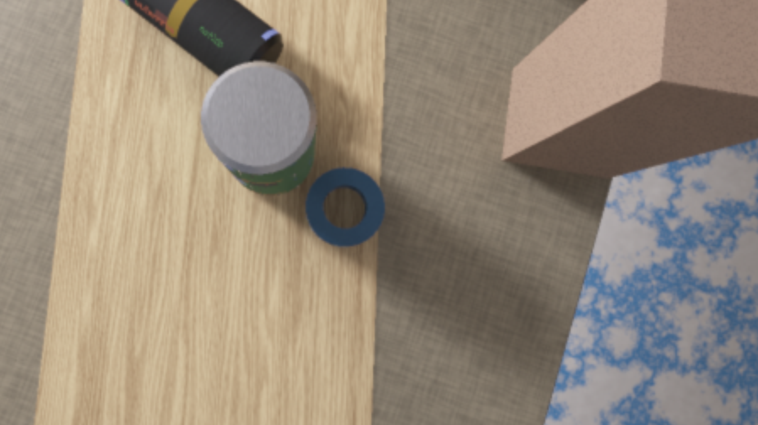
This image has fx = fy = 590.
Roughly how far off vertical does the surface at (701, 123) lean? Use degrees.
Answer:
0 degrees
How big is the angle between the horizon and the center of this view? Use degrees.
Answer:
82 degrees
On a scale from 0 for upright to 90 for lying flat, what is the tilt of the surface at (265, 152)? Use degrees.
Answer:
90 degrees
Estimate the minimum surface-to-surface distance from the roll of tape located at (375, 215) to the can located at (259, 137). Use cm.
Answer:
0.8 centimetres
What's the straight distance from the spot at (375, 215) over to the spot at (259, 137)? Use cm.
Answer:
13.3 centimetres
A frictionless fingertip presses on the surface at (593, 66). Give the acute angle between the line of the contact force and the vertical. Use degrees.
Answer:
90 degrees
